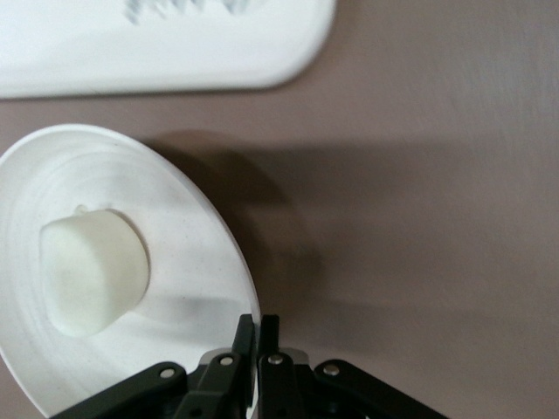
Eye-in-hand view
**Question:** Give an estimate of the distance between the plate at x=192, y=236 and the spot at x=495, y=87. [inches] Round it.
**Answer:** roughly 6in

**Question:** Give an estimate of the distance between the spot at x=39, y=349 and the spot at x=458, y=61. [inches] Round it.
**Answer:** roughly 12in

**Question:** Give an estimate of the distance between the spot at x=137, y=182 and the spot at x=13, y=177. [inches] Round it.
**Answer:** roughly 3in

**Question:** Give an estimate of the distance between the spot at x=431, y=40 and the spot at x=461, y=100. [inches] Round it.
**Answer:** roughly 1in

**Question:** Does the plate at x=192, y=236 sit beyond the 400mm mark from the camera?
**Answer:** No.

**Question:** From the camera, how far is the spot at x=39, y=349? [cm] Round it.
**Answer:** The spot at x=39, y=349 sits about 23cm away.

